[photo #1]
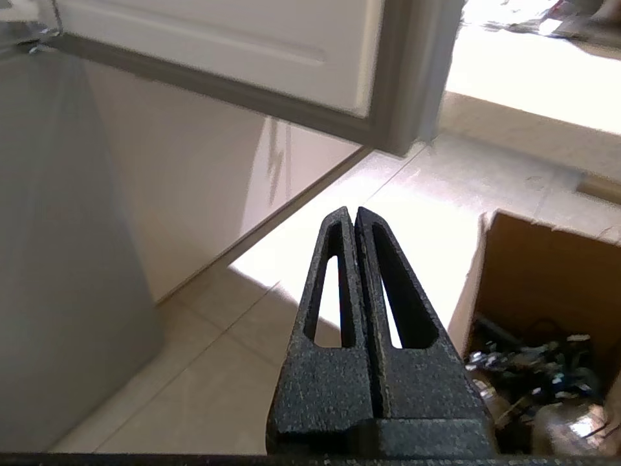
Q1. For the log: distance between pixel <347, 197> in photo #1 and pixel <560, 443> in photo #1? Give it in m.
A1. 0.990

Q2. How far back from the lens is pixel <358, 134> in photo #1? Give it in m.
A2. 0.338

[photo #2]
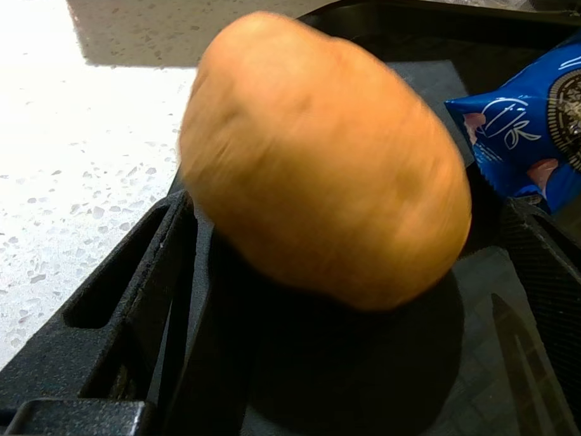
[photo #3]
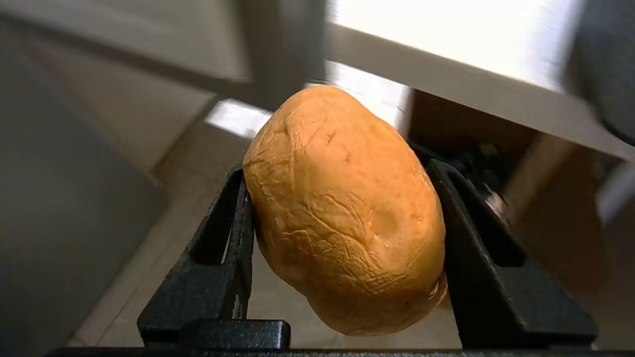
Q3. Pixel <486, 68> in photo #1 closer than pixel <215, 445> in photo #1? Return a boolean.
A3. True

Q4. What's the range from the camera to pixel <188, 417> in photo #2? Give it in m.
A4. 0.116

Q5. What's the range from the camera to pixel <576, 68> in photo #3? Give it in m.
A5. 0.218

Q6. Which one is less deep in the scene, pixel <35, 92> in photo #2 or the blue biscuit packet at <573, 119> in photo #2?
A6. blue biscuit packet at <573, 119> in photo #2

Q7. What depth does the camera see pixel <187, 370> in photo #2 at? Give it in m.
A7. 0.125

